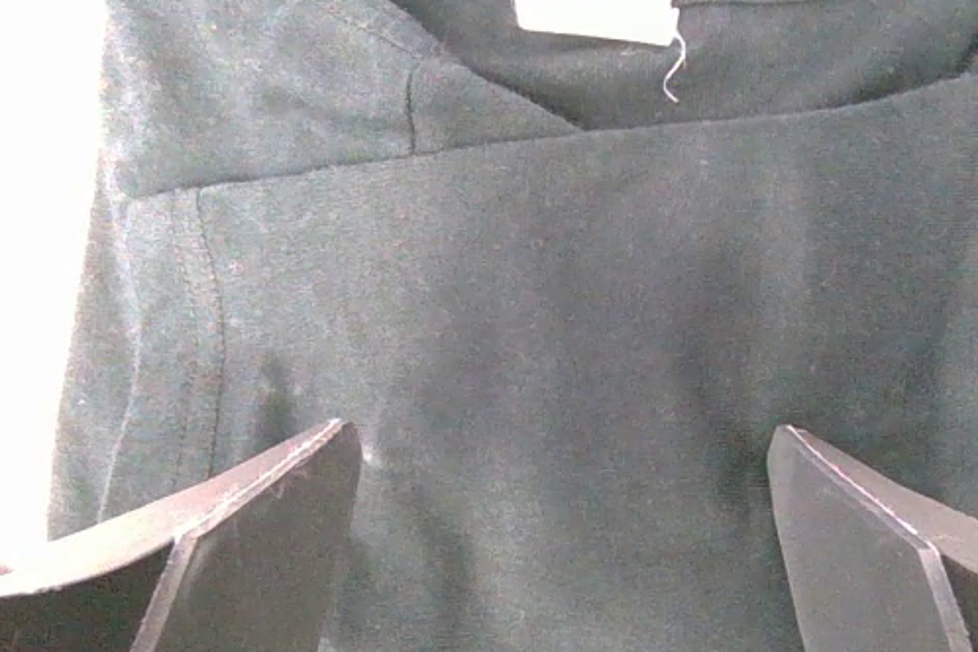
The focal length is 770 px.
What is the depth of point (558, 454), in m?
0.150
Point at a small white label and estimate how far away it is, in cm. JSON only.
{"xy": [596, 10], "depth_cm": 15.3}
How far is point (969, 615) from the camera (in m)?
0.076
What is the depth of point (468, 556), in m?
0.157
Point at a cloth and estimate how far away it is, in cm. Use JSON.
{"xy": [629, 275], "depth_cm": 14.7}
